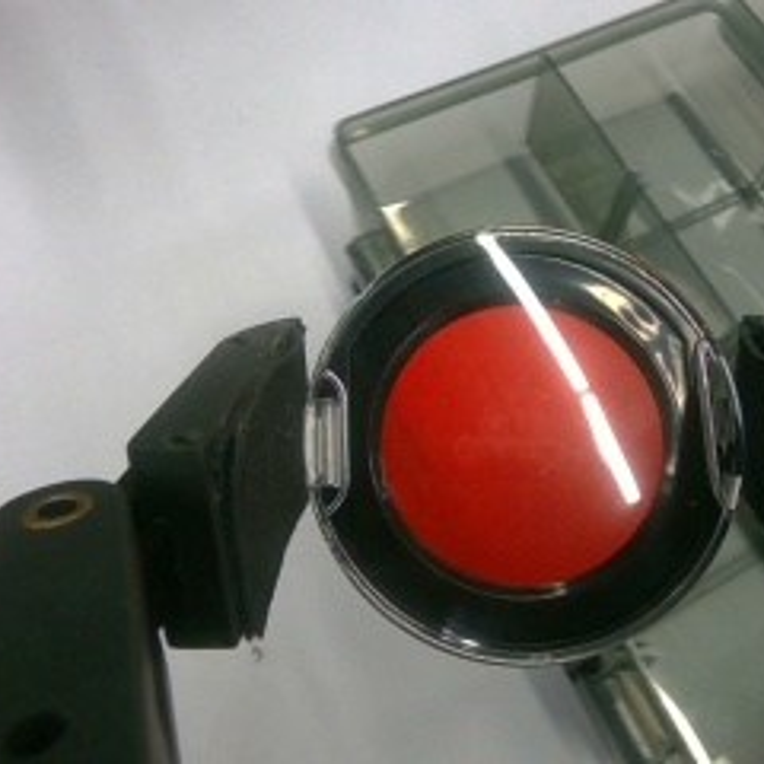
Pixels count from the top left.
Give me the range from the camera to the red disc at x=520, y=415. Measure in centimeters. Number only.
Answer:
8.6
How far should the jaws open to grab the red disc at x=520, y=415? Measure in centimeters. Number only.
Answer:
3.4
